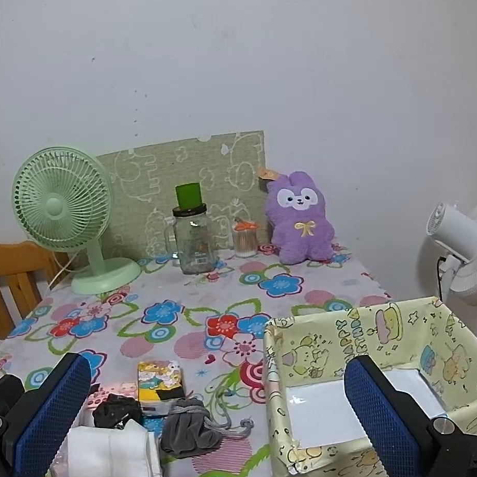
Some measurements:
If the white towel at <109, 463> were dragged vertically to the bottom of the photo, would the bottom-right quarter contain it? no
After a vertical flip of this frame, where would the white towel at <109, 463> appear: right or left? left
